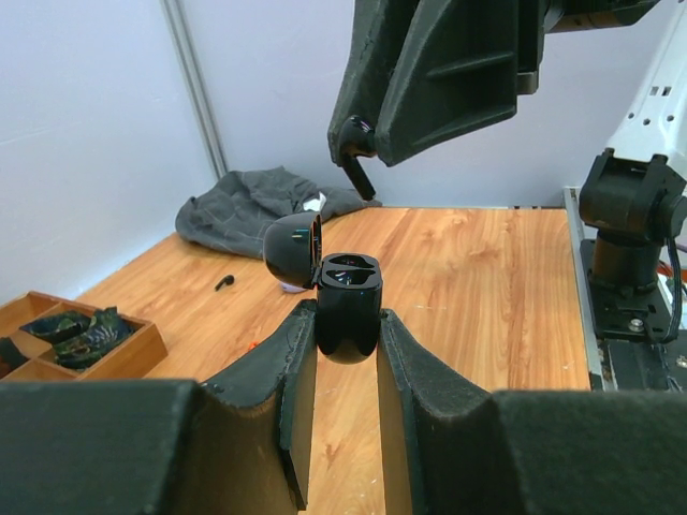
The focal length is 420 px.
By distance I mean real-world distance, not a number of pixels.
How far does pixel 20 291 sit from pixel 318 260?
2.189 feet

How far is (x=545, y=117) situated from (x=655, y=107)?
0.334m

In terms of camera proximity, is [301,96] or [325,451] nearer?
[325,451]

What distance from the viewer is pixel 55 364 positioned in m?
0.433

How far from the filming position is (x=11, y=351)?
434 mm

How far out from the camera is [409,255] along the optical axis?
621mm

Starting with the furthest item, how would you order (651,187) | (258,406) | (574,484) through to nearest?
(651,187) → (258,406) → (574,484)

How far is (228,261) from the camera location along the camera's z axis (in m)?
0.691

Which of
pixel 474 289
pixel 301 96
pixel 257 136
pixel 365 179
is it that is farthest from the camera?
pixel 257 136

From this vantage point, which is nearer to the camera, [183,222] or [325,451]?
[325,451]

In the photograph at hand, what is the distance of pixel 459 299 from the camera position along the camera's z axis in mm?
509

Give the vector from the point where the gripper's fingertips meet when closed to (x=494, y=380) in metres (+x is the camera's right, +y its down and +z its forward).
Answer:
(0.136, 0.094, 0.244)

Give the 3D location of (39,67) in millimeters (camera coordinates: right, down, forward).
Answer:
(-459, -287, 611)

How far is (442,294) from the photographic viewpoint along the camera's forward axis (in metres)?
0.523

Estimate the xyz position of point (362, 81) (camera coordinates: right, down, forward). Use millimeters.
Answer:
(4, -66, 152)

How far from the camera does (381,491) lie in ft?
1.035

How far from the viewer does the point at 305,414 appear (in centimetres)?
10.2

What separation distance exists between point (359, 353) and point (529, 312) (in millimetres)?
397

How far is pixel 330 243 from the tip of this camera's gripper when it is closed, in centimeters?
54.8

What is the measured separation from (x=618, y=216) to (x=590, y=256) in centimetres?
14.1

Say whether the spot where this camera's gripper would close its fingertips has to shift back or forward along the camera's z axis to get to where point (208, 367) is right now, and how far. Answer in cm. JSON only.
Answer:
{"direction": "forward", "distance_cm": 31.8}

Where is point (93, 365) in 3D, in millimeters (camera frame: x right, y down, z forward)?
(-259, 105, 419)

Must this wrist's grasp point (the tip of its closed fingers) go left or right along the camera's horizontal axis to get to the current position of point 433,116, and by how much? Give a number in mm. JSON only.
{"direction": "right", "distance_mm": 32}

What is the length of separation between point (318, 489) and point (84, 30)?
30.18 inches

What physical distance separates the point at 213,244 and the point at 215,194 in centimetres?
11.7

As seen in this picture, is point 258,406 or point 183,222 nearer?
point 258,406

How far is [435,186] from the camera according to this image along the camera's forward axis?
83.5 cm
